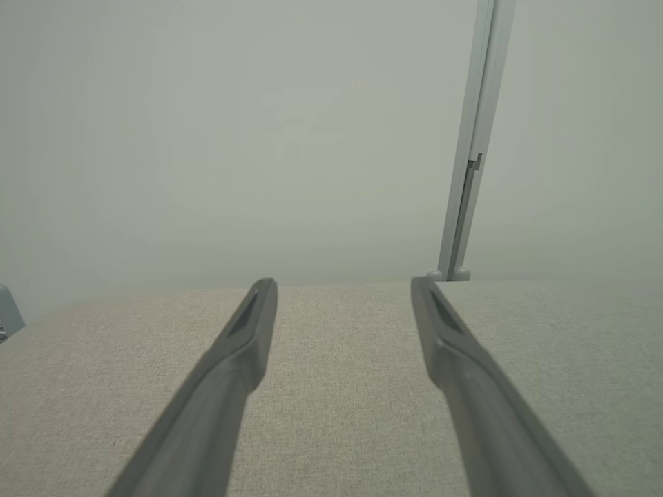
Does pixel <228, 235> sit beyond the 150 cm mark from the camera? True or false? false
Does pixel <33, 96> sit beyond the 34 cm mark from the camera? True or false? true
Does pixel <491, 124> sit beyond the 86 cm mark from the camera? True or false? false
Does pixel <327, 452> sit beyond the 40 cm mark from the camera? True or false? false
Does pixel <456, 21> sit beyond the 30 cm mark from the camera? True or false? true
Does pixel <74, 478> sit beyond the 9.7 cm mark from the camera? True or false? true
